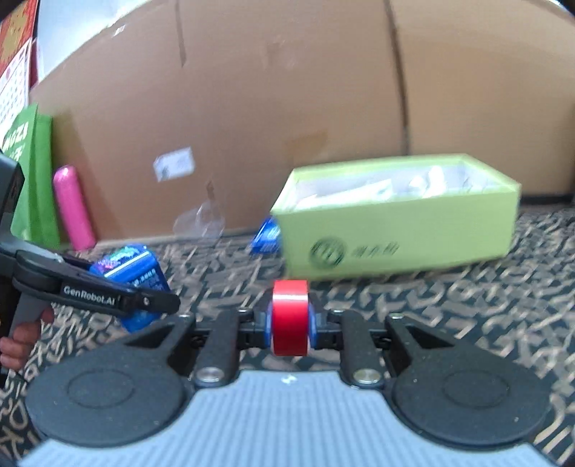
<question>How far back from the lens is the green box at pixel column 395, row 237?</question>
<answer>25.2cm</answer>
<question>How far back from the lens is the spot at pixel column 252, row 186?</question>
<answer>42.9cm</answer>
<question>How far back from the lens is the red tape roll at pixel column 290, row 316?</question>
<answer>11.1cm</answer>
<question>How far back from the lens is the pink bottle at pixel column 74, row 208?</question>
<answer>45.1cm</answer>
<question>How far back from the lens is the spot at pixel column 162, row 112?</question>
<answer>38.6cm</answer>
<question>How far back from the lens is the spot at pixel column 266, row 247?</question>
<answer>35.8cm</answer>
